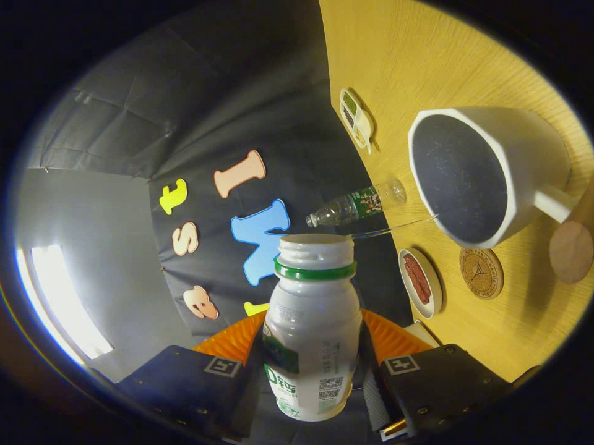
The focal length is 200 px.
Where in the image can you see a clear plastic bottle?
(357, 207)

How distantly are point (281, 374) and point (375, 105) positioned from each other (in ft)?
1.582

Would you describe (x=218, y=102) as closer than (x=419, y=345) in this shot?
No

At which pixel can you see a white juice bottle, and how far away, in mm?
(316, 321), 86 mm

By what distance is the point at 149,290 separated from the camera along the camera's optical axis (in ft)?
3.961

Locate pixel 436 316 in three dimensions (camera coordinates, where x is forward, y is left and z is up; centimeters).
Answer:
(32.9, -31.0, -24.4)

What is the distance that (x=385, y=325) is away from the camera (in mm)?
98

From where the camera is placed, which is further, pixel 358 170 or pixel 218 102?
pixel 218 102

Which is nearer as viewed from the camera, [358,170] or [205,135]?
[358,170]

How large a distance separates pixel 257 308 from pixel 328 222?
682 mm

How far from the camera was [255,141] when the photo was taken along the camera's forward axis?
93.4 cm

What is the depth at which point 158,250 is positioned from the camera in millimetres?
1157

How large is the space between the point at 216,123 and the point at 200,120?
161 mm

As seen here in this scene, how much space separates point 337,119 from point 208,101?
0.873 m

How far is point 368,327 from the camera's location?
9.9cm

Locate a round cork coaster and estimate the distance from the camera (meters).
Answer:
(481, 273), 0.162 meters

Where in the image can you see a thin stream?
(389, 230)

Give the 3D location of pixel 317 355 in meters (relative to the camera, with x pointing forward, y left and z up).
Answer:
(0.081, -0.008, -0.077)

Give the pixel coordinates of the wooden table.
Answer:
[409, 55]

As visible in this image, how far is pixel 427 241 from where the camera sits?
13.30 inches

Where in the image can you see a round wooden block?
[573,250]

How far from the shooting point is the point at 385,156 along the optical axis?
422 mm

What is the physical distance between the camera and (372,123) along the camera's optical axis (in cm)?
37.9
